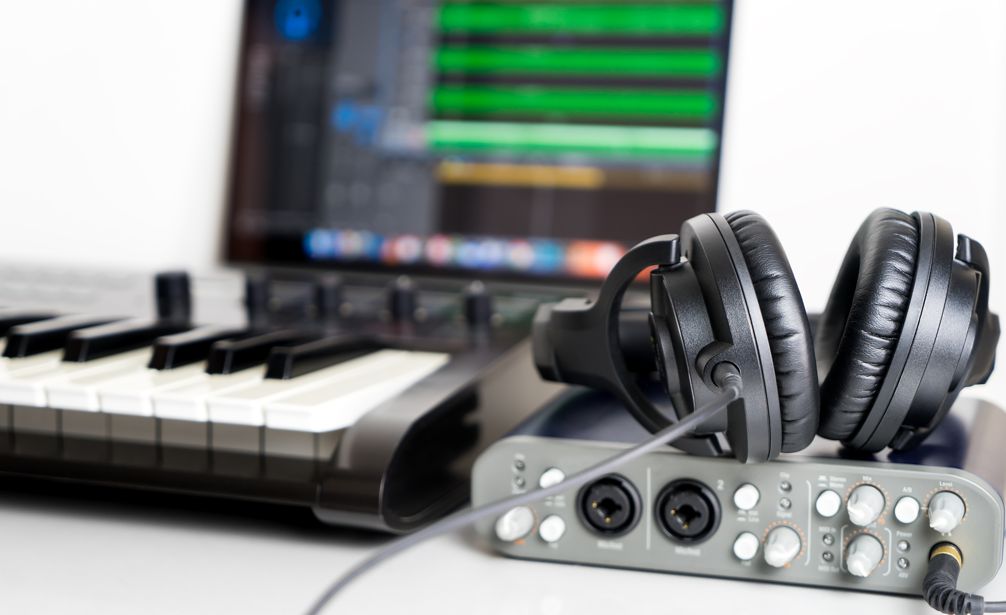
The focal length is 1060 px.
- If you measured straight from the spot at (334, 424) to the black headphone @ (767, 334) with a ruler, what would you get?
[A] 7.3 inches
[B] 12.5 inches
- [A] 7.3 inches
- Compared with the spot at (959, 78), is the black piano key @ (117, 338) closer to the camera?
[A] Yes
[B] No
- [A] Yes
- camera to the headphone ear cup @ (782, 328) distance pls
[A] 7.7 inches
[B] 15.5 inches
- [B] 15.5 inches
